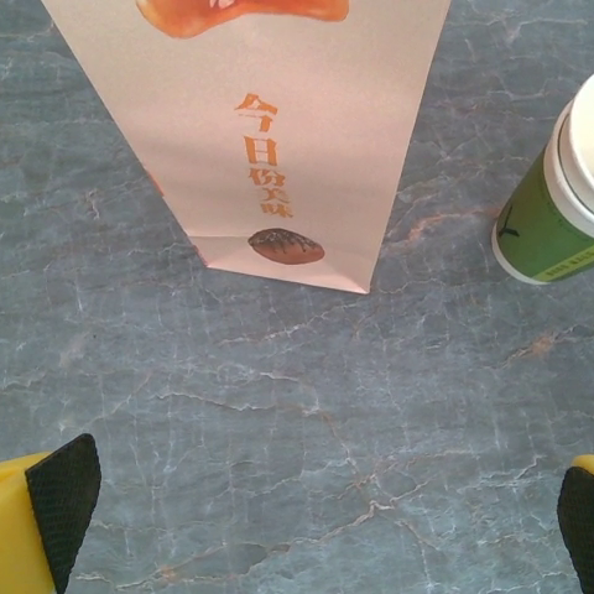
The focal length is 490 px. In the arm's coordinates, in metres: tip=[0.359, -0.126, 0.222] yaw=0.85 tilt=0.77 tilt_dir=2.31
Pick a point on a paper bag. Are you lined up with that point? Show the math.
Paper bag: at (265, 111)
Going straight down, the gripper lands at: (290, 461)
Error right in the image ≈ -0.015 m
Error up in the image ≈ 0.117 m
Image right, in the arm's axes = (cos(yaw), sin(yaw)) = (cos(0.85), sin(0.85)) = (0.660, 0.751)
Image up, in the arm's axes = (-sin(yaw), cos(yaw)) = (-0.751, 0.660)
Move = error right × image right + error up × image up = -0.015 × (0.660, 0.751) + 0.117 × (-0.751, 0.660) = (-0.098, 0.066) m
Target = tip + move = (0.359, -0.126) + (-0.098, 0.066) = (0.261, -0.060) m
Distance to move = √((-0.098)² + 0.066²) = 0.118 m
Lined up (within 0.02 m)? 0.118 ≥ 0.02, so no
